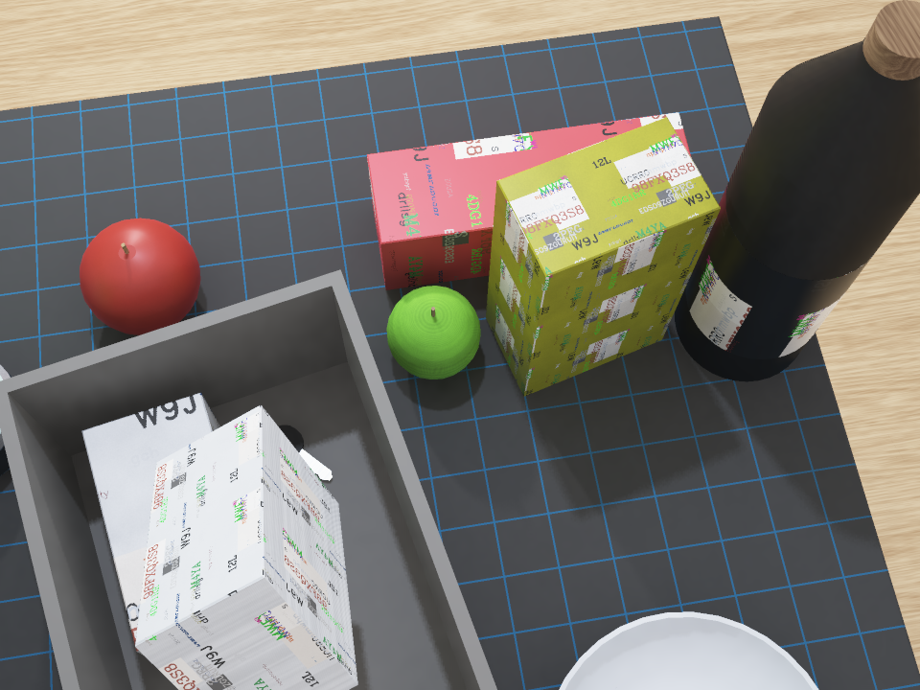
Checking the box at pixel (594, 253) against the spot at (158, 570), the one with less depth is the spot at (158, 570).
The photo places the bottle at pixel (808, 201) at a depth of 0.56 m.
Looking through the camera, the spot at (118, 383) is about 0.67 m away.
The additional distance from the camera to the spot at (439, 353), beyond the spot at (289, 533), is 0.19 m.
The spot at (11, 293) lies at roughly 0.79 m from the camera.
